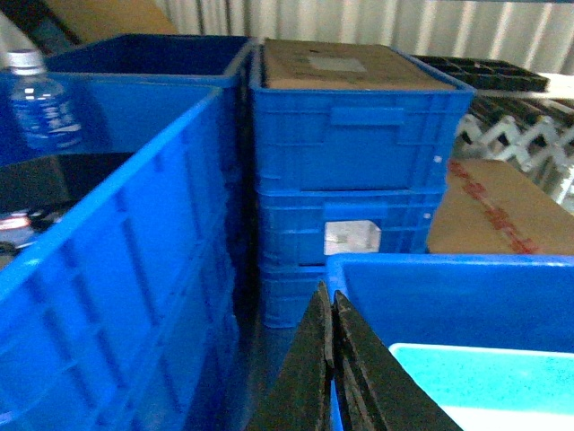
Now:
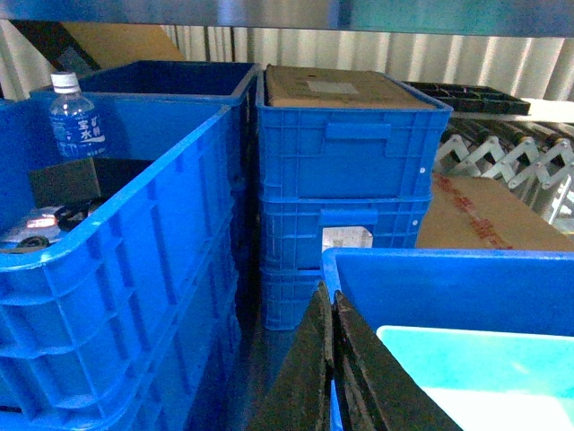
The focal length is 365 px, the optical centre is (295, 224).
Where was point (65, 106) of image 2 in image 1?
[29, 90]
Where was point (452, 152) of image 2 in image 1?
[463, 133]
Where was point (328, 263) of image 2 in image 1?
[335, 271]
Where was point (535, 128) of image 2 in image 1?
[553, 107]
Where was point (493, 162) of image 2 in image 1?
[507, 144]
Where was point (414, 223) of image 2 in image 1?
[426, 216]
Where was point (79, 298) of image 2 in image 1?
[17, 357]
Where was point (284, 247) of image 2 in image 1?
[284, 243]
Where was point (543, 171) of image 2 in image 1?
[560, 152]
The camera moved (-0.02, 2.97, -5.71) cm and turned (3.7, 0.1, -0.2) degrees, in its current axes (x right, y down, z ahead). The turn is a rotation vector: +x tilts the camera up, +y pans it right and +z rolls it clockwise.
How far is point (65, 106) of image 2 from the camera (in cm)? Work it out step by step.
Same point in image 1: (29, 90)
Lens distortion: small
With the camera's turn undone = (29, 90) rotated by (-3.7, -0.1, 0.2) degrees = (34, 115)
Disparity in x = 34 − 65 = -31 px
Pixels from centre = 34 − 295 = -261 px
Depth = (focal length × move right − pixels from centre × move ahead) ÷ disparity = (365 × (-0.02) − (-261) × (-5.71)) ÷ (-31) = (-7.3 − 1490.31) ÷ (-31) = -1497.61 ÷ (-31) = 48.3 cm
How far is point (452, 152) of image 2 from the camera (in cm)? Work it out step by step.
Same point in image 1: (463, 133)
Lens distortion: small
With the camera's turn undone = (463, 133) rotated by (-3.7, -0.1, 0.2) degrees = (460, 158)
Disparity in x = 460 − 452 = 8 px, too small to triangulate
Depth by eye ≈ 110.4 cm
